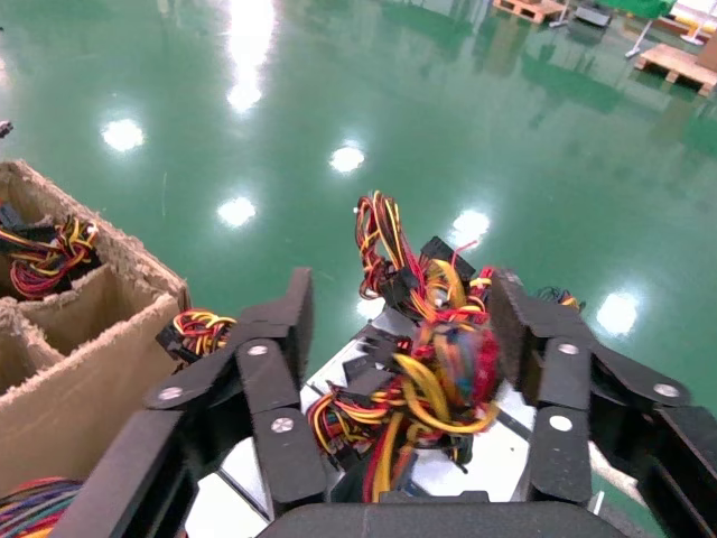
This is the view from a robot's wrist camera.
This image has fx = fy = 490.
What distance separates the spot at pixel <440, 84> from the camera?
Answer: Measured from the camera, the spot at pixel <440, 84> is 3.83 m away.
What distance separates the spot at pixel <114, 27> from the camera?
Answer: Measured from the camera, the spot at pixel <114, 27> is 3.22 m away.
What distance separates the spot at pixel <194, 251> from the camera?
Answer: Measured from the camera, the spot at pixel <194, 251> is 1.96 m away.
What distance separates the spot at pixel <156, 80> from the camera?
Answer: Measured from the camera, the spot at pixel <156, 80> is 2.85 m away.
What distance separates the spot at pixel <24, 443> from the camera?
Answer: Measured from the camera, the spot at pixel <24, 443> is 0.35 m away.
